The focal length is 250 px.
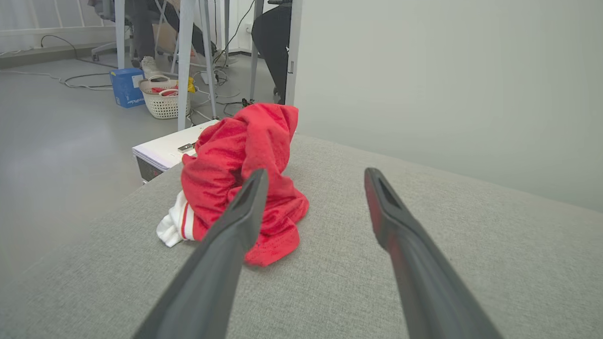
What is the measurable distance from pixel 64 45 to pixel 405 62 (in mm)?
2932

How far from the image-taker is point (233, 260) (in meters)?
0.07

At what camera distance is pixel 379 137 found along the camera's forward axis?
69.6 cm

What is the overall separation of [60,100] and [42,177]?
887mm

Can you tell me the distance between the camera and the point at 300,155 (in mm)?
430

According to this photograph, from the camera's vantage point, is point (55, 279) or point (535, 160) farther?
point (535, 160)

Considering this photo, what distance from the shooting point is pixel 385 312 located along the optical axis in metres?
0.22

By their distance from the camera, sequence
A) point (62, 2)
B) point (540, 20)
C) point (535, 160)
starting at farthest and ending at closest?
1. point (62, 2)
2. point (535, 160)
3. point (540, 20)

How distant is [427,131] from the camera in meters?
0.64

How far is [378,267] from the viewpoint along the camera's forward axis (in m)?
0.25

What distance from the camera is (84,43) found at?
2194 millimetres

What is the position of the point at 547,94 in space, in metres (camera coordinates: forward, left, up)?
(0.495, -0.536, 0.163)

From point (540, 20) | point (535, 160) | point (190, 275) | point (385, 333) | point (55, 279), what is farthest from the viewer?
point (535, 160)

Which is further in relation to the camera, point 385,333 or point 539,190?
point 539,190

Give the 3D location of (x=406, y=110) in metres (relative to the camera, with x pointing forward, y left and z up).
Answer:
(0.633, -0.277, 0.155)

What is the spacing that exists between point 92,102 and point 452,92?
1889 millimetres

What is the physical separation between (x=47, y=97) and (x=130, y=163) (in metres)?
1.10

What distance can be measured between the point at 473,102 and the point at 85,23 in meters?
3.12

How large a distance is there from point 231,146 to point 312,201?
132 millimetres

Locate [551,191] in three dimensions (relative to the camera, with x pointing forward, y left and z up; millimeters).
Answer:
(580, -629, -56)

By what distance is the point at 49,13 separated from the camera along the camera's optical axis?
188.9 cm

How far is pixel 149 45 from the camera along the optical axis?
1.85m

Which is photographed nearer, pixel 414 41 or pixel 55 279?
pixel 55 279
